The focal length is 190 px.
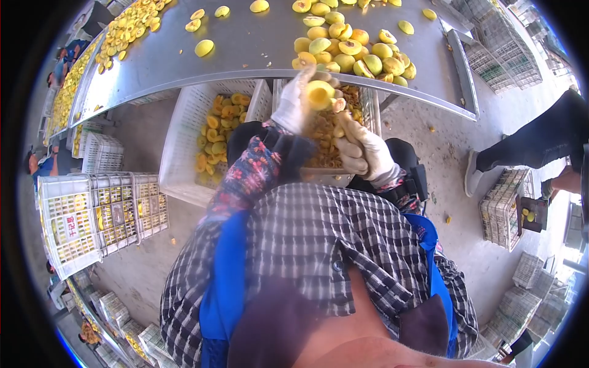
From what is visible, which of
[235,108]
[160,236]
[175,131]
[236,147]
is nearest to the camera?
[236,147]

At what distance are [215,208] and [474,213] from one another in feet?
4.301

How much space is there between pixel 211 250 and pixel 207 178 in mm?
787

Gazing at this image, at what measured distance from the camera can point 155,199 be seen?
0.794m

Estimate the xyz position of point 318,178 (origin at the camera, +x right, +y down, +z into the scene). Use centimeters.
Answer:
(3.4, -4.0, 83.2)

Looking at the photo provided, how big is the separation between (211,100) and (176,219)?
74.7cm

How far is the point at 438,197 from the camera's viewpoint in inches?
33.25

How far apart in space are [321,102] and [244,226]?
254mm

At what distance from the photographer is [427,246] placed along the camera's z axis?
0.725 feet

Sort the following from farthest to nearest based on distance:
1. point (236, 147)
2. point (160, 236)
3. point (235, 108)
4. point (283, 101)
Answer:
point (160, 236)
point (235, 108)
point (236, 147)
point (283, 101)

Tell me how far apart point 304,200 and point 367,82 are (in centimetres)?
32.5

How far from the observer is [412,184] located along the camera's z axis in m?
0.328

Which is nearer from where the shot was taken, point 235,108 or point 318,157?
point 318,157

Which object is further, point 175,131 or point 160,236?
point 160,236

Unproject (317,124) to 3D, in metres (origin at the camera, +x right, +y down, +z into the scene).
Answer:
(0.025, -0.234, 0.676)

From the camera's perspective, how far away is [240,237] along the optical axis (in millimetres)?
208

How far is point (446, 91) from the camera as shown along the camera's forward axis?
43.1 centimetres

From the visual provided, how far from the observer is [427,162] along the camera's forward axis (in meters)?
0.827

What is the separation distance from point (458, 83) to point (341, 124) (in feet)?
1.776

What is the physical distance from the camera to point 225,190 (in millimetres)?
309

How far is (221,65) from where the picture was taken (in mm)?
431

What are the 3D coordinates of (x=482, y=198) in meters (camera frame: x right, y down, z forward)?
(1.097, 0.065, 0.825)
